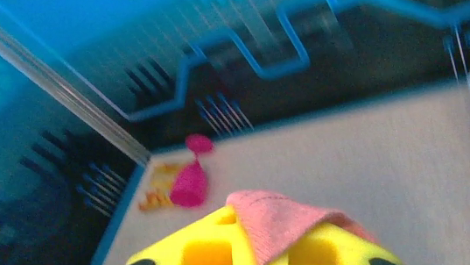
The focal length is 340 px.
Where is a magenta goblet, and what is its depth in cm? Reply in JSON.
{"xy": [186, 184], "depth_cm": 79.6}
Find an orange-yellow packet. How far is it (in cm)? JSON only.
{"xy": [154, 189], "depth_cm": 91.0}
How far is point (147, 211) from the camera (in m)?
0.92
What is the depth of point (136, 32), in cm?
77.8
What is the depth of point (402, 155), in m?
0.64
